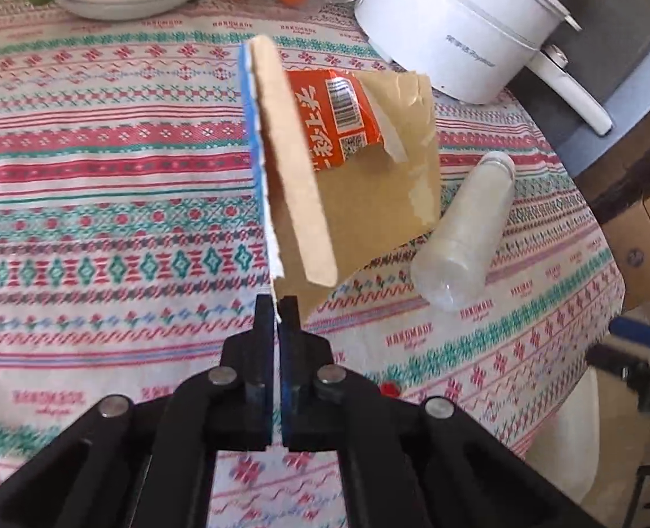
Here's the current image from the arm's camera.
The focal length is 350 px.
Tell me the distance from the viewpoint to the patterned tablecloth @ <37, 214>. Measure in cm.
14.4 cm
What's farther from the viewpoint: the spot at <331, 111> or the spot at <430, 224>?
the spot at <430, 224>
